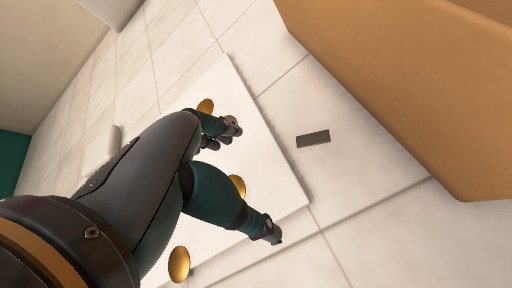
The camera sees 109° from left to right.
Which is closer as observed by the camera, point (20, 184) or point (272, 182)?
point (272, 182)

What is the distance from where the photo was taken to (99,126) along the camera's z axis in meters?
0.919

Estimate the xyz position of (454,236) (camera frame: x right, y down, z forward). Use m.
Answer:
(0.227, 0.106, 0.213)

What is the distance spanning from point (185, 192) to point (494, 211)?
1.047 feet

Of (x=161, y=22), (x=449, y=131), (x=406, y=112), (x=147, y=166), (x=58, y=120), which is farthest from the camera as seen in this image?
(x=58, y=120)

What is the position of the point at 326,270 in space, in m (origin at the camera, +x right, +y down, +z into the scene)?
(0.101, 0.181, 0.266)

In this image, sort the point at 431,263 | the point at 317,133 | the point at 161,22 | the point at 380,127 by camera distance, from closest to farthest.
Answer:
the point at 431,263 → the point at 380,127 → the point at 317,133 → the point at 161,22

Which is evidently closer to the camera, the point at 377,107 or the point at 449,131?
the point at 449,131

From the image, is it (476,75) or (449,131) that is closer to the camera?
(476,75)

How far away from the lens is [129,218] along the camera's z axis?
0.065m

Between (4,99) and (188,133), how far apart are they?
245.3 centimetres

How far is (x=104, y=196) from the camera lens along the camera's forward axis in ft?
0.224

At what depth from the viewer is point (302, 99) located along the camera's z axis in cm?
36.8

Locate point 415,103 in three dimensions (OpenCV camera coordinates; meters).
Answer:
(0.139, -0.035, 0.162)

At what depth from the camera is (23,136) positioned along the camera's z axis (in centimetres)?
175.4

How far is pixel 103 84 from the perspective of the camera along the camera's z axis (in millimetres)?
1088

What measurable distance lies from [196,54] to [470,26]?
2.211ft

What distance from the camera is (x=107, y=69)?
3.724 ft

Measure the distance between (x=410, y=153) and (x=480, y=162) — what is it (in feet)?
0.392

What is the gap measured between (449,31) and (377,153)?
0.695 ft

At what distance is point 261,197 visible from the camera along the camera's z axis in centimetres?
33.7

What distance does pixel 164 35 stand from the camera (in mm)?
826

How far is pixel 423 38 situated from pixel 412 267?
25.4 centimetres
